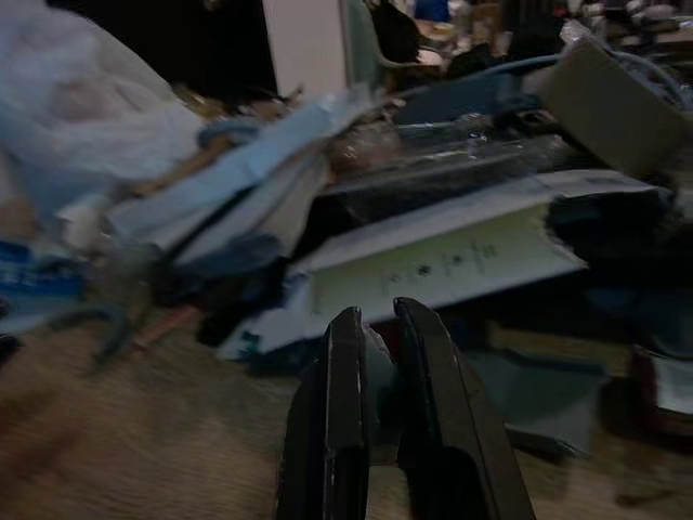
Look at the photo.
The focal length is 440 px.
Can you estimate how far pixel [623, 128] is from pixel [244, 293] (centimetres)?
23.7 cm.
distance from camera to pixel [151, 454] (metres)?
0.207 m.
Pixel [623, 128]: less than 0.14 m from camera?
No.
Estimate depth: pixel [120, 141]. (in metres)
0.358 m.
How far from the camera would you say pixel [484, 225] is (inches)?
8.2 in.
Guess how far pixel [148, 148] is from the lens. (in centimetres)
37.0 cm.
